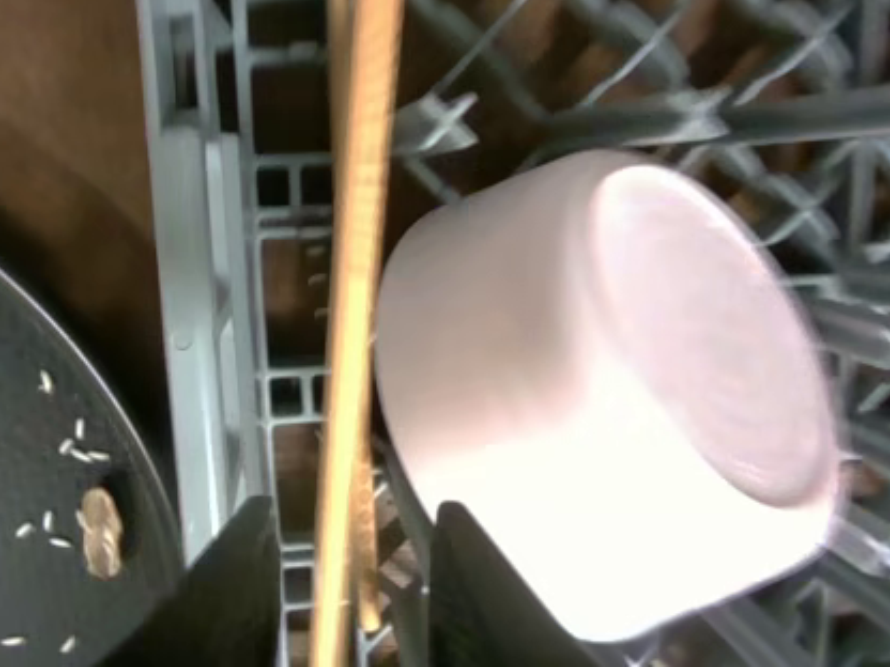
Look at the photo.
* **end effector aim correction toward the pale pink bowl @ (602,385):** right: 48 mm / up: 1 mm
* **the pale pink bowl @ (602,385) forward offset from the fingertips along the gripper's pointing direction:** 36 mm
